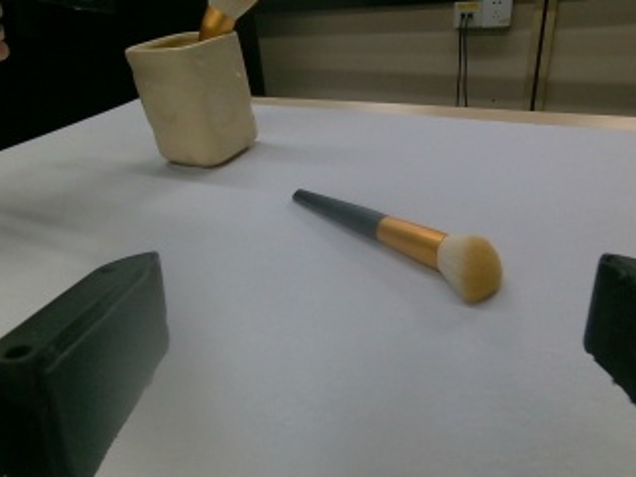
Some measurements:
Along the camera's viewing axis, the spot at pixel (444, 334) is 203 millimeters out.
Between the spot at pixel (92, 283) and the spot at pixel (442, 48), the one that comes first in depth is the spot at pixel (92, 283).
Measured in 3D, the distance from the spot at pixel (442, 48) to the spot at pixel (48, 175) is 1299 millimeters.
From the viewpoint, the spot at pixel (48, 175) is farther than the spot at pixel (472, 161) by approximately 104 millimeters.
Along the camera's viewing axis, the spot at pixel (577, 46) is 1232 millimeters out.
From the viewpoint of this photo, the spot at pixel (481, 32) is 1324 millimeters away.
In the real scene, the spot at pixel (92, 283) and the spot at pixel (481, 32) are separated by 1511 millimeters, point to point.
